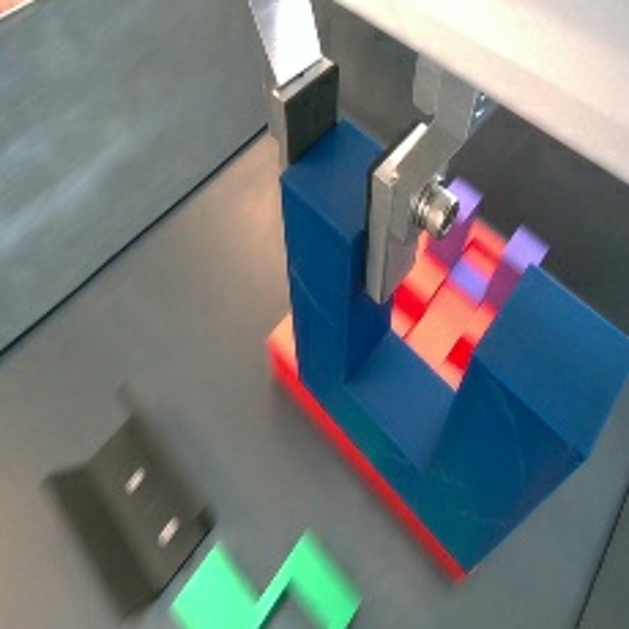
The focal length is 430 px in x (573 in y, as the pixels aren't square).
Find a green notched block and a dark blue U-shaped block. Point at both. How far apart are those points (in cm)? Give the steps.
Green notched block: at (220, 613), depth ≈ 33.1 cm
Dark blue U-shaped block: at (537, 397), depth ≈ 9.7 cm
Offset across the image ≈ 20.3 cm
Depth offset = 33.1 - 9.7 = 23.4 cm
Straight-line distance = sqrt(offset across the image^2 + depth offset^2) = sqrt(20.3^2 + 23.4^2) = 31.0 cm
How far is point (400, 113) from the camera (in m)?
0.548
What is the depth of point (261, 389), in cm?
44.0
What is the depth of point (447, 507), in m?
0.149
